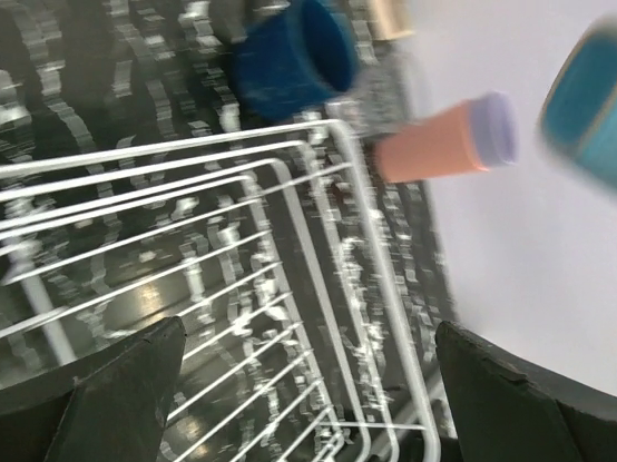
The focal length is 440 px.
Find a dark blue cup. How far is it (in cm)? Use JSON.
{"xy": [293, 50], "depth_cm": 35.1}
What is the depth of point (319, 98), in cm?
38.5
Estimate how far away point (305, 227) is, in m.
0.460
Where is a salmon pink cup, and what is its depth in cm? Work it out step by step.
Pixel: (432, 145)
Edges: (375, 162), (514, 124)
Span in pixels = √((514 − 375)² + (162 − 124)²) = 144 px
Real span ≈ 17.7 cm
Depth = focal length × real span / span in pixels = 440 × 17.7 / 144 = 54.1 cm
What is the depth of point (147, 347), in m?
0.113
